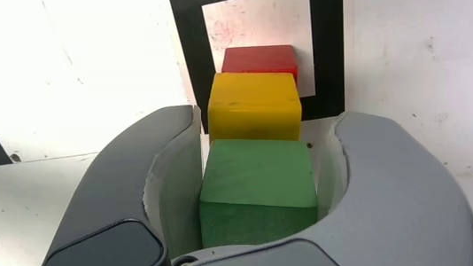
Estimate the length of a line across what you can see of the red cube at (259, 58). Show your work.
Physical size ≈ 4.3 cm
Opposite edges: (224, 54), (296, 63)
Size in the image = √((296 - 224)² + (63 - 54)²) = 73 px
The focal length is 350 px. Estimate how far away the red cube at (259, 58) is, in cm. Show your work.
Distance = focal length · physical size / size in the image = 350 · 4.3 / 73 = 20.6 cm
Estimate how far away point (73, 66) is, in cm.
23.6
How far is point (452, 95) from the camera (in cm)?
21.6
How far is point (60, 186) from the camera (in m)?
0.30
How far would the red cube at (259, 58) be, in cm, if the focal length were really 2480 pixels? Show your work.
Distance = focal length · physical size / size in the image = 2480 · 4.3 / 73 = 146.1 cm
